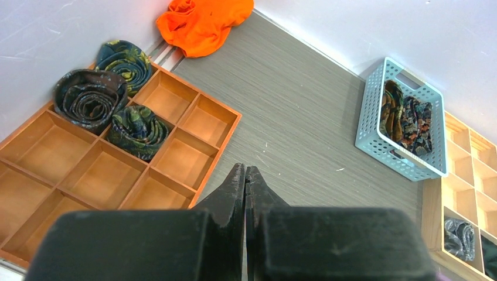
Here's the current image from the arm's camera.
What depth would a depth sensor at the camera report for the brown tray at 68,172?
Answer: 34.0 centimetres
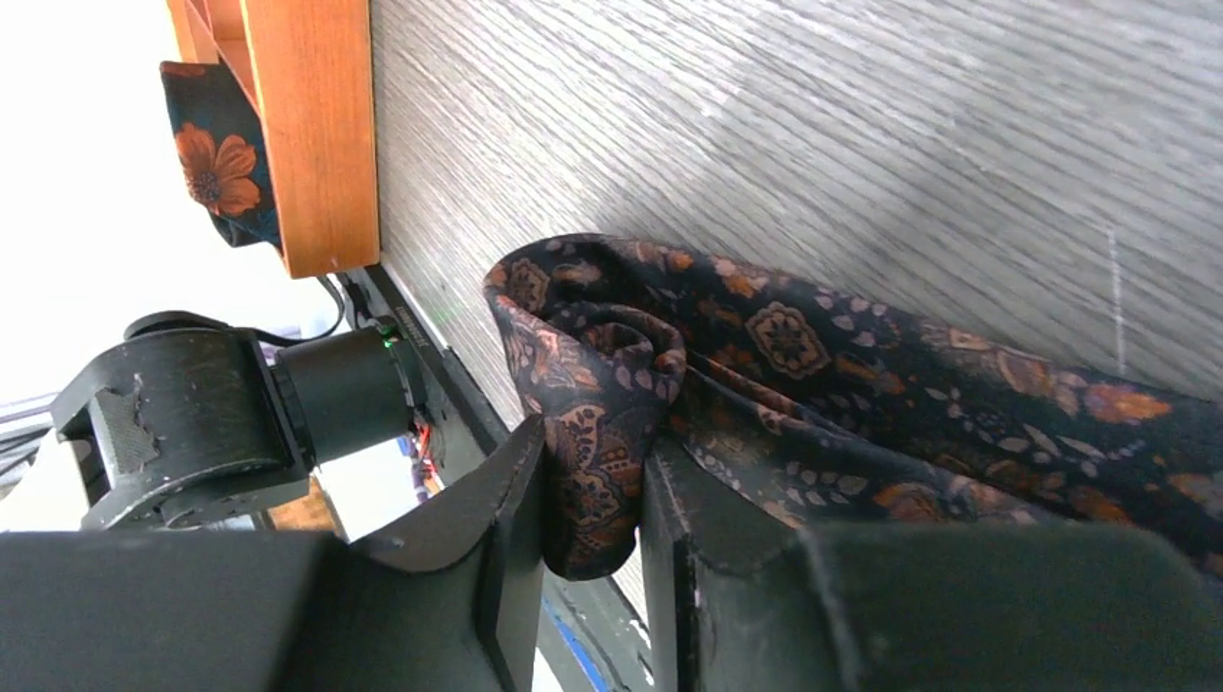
What depth would a depth sensor at the camera report for the fabric at 214,118?
Answer: 27.6 centimetres
